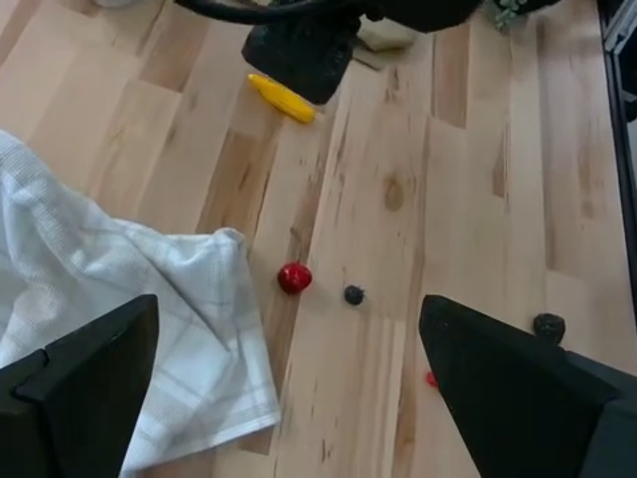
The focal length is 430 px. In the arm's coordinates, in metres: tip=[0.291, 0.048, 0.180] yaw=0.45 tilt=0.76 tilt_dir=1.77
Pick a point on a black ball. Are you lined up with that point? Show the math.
Black ball: at (547, 324)
Spot straight below the gripper: (214, 376)
Offset right in the picture ~ 0.274 m
Offset up in the picture ~ 0.045 m
Picture right, in the arm's axes = (cos(yaw), sin(yaw)) = (cos(0.45), sin(0.45)) = (0.900, 0.435)
Picture up, in the arm's axes = (-sin(yaw), cos(yaw)) = (-0.435, 0.900)
Move = offset right * picture right + offset up * picture up = 0.274 * (0.900, 0.435) + 0.045 * (-0.435, 0.900) = (0.227, 0.160) m
Goal = tip + move = (0.291, 0.048) + (0.227, 0.160) = (0.518, 0.208) m
Distance to move = sqrt(0.227**2 + 0.160**2) = 0.278 m
Lined up (within 0.02 m)? 0.278 >= 0.02, so no
